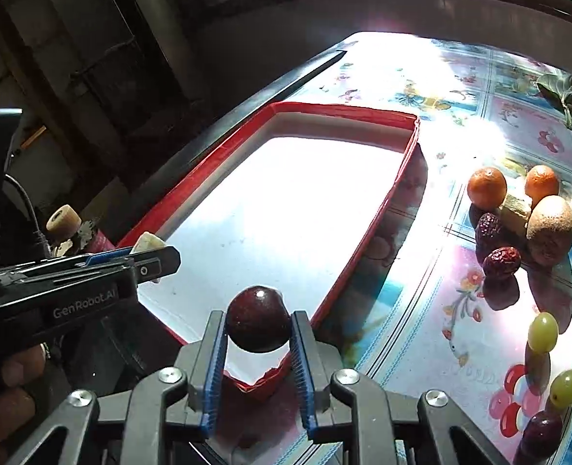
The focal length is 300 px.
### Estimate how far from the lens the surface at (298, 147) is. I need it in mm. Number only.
339

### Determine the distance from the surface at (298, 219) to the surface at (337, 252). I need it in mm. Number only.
53

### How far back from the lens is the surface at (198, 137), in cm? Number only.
43.3

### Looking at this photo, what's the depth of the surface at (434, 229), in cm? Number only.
21.8

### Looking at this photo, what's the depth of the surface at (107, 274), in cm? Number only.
10.8

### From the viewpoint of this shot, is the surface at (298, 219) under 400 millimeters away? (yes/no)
Yes.

